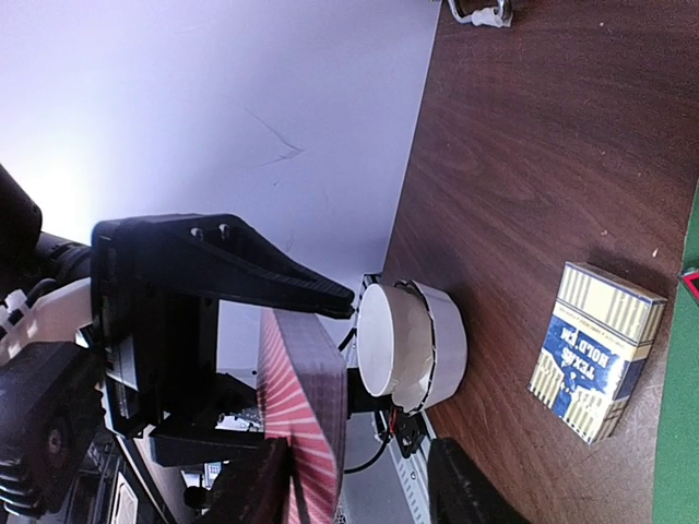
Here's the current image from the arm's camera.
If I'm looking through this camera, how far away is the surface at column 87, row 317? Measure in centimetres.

Its depth is about 12.3cm.

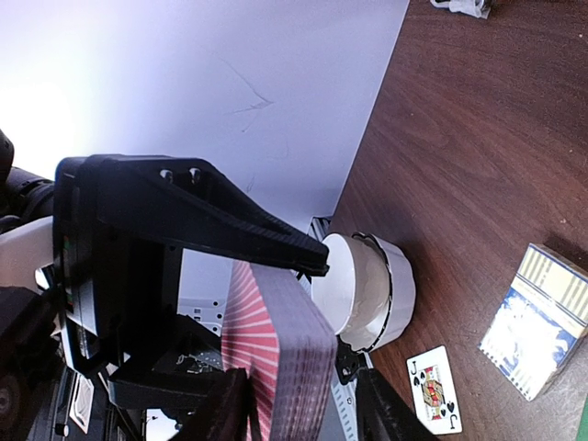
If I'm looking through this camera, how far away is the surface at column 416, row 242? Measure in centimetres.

Its depth is about 32.2cm.

